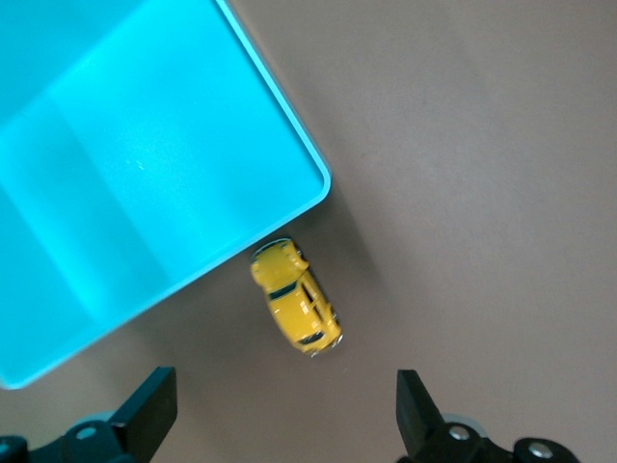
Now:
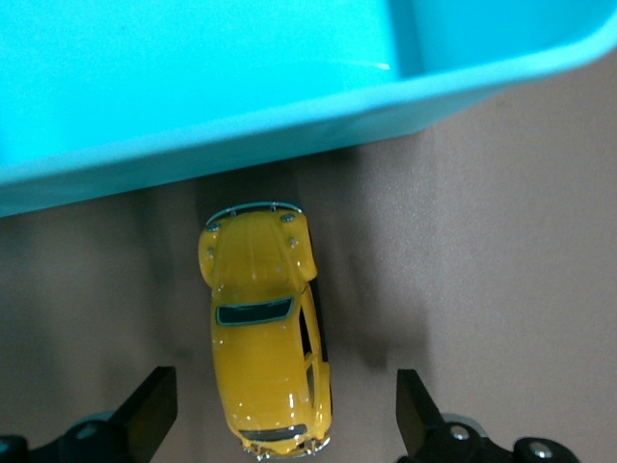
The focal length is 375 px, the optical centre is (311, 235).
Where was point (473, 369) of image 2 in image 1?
[400, 282]
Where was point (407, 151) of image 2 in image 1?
[328, 193]
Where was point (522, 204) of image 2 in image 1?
[391, 197]
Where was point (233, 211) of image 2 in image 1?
[261, 250]
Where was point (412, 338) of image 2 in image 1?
[365, 277]
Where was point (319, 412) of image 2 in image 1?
[330, 324]
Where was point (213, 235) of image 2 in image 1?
[256, 264]
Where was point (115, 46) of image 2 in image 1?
[185, 196]
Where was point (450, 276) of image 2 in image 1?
[371, 242]
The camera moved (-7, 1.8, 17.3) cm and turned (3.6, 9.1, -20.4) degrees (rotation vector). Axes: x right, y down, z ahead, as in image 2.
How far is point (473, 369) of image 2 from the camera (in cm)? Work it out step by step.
In image 1: (400, 282)
Lens distortion: small
Corrected for the turn = (400, 282) rotated by (-3.6, -9.1, 20.4) degrees = (315, 322)
Shift in x = 315 - 473 = -158 px
Pixels from centre = 315 - 311 = 4 px
Depth = (focal length * move right - pixels from centre * move ahead) / shift = (375 * (-7) - 4 * 17.3) / (-158) = (-2625 - 69.2) / (-158) = -2694.2 / (-158) = 17.1 cm
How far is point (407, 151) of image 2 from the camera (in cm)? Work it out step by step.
In image 1: (328, 193)
Lens distortion: small
Corrected for the turn = (328, 193) rotated by (-3.6, -9.1, 20.4) degrees = (279, 214)
Shift in x = 279 - 407 = -128 px
Pixels from centre = 279 - 311 = -32 px
Depth = (focal length * move right - pixels from centre * move ahead) / shift = (375 * (-7) - (-32) * 17.3) / (-128) = (-2625 - (-553.6)) / (-128) = -2071.4 / (-128) = 16.2 cm
